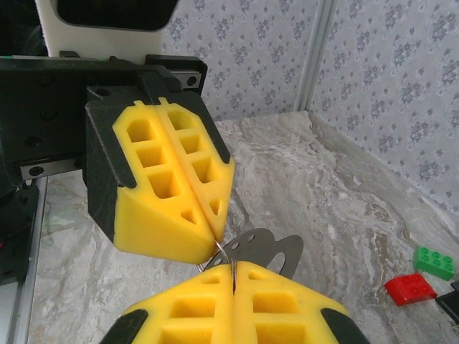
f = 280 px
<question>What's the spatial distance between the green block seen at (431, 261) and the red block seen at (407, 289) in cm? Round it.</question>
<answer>~8 centimeters.</answer>
